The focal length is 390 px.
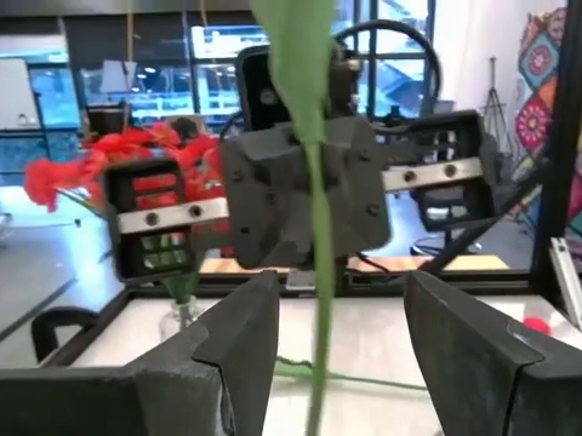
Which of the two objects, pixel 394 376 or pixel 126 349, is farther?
pixel 126 349

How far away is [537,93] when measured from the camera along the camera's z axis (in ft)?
9.748

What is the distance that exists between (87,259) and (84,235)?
68.6 cm

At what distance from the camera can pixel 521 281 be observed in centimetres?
68.5

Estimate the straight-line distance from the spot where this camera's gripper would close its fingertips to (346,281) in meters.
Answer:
0.613

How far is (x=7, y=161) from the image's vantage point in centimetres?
457.3

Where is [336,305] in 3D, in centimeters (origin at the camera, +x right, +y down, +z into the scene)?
(7.7, 14.8, 65.8)

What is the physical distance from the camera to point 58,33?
4456 millimetres

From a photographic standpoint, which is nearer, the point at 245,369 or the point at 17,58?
the point at 245,369

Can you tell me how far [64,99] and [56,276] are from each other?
2.665 metres

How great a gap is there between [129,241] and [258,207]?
0.070 metres

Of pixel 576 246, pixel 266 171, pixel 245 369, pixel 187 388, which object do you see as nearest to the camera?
pixel 187 388

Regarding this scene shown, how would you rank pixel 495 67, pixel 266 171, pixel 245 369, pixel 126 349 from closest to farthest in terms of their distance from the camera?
pixel 245 369
pixel 266 171
pixel 126 349
pixel 495 67

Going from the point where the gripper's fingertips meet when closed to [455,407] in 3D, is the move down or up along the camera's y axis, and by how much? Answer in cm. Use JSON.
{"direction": "down", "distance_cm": 1.8}

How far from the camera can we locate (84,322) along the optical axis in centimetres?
59.9

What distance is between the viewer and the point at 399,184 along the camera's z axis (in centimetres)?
18.6

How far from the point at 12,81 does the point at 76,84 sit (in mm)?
642

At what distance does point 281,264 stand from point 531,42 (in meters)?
3.701

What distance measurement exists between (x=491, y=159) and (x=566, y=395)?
157 mm

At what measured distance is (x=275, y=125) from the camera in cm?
21.2

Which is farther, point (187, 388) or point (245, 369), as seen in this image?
point (245, 369)

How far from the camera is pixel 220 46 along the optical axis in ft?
14.909

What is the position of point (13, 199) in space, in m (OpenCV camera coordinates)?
(-3.125, -0.211, 4.518)

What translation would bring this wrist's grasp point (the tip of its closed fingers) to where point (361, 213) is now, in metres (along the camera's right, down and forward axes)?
(0.016, -0.022, 0.058)

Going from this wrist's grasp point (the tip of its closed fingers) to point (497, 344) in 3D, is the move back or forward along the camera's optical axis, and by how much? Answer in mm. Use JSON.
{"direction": "back", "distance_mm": 46}

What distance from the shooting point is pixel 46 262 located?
10.295ft

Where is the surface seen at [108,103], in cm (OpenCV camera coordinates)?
(-203.9, -128.3, 446.7)
